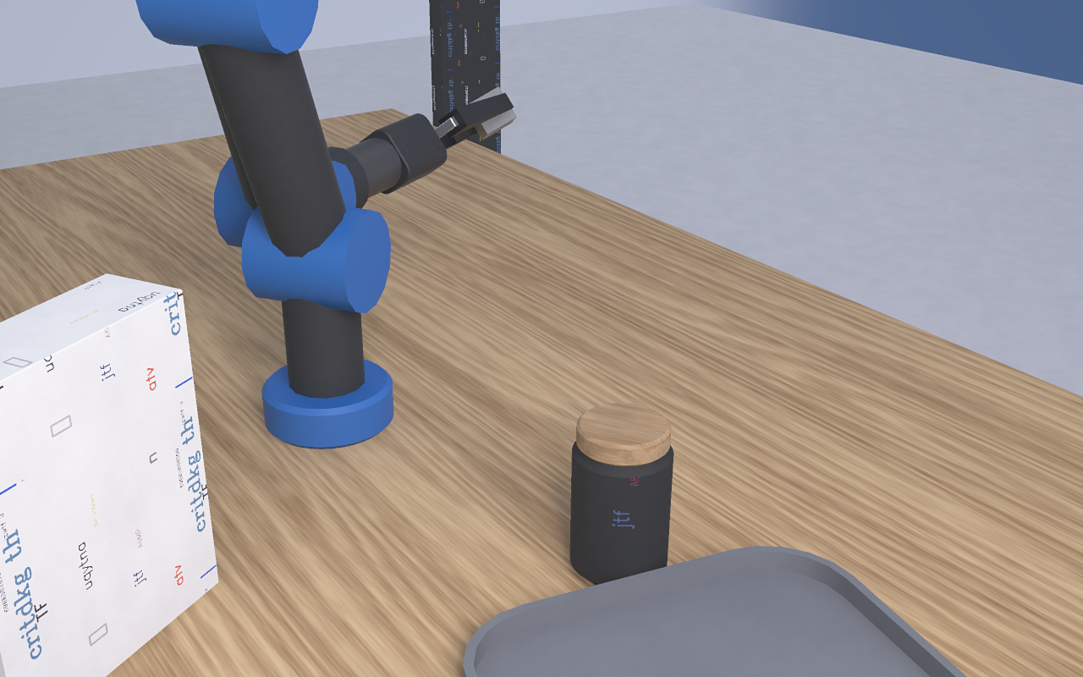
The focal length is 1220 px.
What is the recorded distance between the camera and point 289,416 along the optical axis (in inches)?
36.74

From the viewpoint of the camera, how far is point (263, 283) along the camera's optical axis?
0.910 meters

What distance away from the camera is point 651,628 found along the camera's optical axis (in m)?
0.743

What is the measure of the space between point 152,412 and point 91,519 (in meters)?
0.068

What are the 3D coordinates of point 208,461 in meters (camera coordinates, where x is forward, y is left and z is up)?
(0.926, 0.252, -0.093)

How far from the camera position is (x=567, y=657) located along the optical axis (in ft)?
2.357

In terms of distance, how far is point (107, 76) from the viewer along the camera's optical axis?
4973mm

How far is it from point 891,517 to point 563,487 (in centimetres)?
23.3

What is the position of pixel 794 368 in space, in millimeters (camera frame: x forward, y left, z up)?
(1079, -223, -26)

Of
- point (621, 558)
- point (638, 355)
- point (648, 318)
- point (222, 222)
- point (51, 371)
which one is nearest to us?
point (51, 371)

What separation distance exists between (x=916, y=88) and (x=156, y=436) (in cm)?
463.1

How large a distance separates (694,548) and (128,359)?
15.21 inches

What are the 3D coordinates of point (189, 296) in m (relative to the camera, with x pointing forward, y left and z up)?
(1.218, 0.350, 0.042)

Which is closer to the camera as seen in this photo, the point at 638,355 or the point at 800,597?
the point at 800,597

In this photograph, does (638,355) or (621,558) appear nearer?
(621,558)

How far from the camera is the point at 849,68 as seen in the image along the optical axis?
17.046 ft

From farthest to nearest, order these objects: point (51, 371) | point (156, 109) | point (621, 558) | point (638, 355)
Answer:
point (156, 109)
point (638, 355)
point (621, 558)
point (51, 371)

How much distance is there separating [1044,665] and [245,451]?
0.577 meters

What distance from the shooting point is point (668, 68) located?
517.2cm

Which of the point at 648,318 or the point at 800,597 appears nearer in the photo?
the point at 800,597

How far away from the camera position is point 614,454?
0.739m

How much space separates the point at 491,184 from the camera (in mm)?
1558

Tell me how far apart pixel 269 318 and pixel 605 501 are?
1.732 ft
